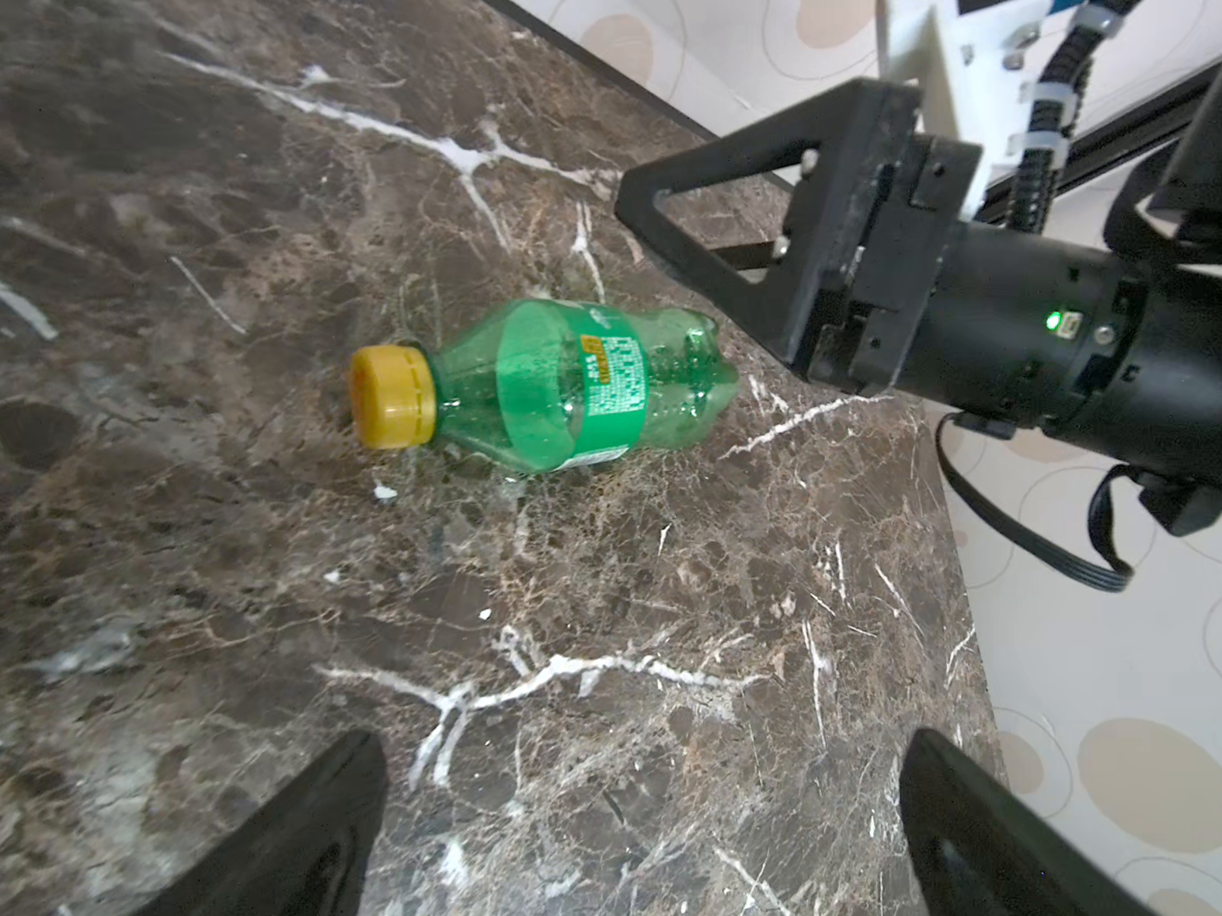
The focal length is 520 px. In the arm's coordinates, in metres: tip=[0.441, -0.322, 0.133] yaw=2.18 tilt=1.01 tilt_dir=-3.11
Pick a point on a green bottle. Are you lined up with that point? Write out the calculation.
Green bottle: pixel (570, 388)
Where the gripper would land if it went straight down: (405, 717)
Offset right in the image ≈ 0.017 m
Offset up in the image ≈ 0.096 m
Image right, in the arm's axes = (cos(yaw), sin(yaw)) = (cos(2.18), sin(2.18)) = (-0.572, 0.820)
Image up, in the arm's axes = (-sin(yaw), cos(yaw)) = (-0.820, -0.572)
Move = offset right × image right + offset up × image up = 0.017 × (-0.572, 0.820) + 0.096 × (-0.820, -0.572) = (-0.088, -0.041) m
Goal = tip + move = (0.441, -0.322) + (-0.088, -0.041) = (0.353, -0.363) m
Length of the move = √((-0.088)² + (-0.041)²) = 0.097 m
Lined up (within 0.02 m)? 0.097 ≥ 0.02, so no
